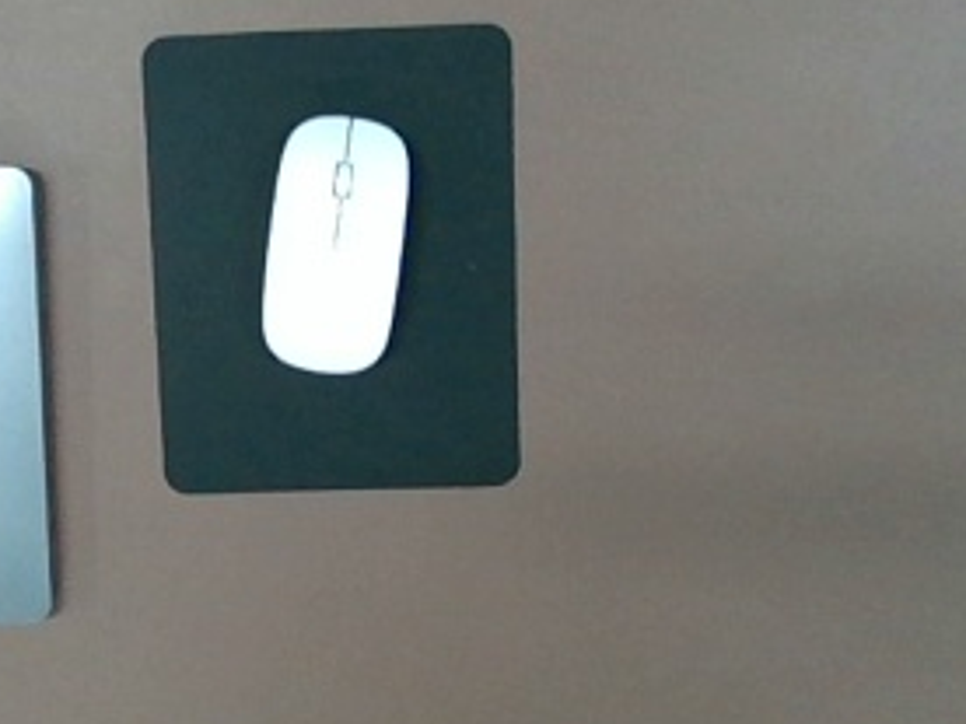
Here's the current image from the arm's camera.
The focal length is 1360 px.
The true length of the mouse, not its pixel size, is 114 mm.
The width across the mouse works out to 60 mm.
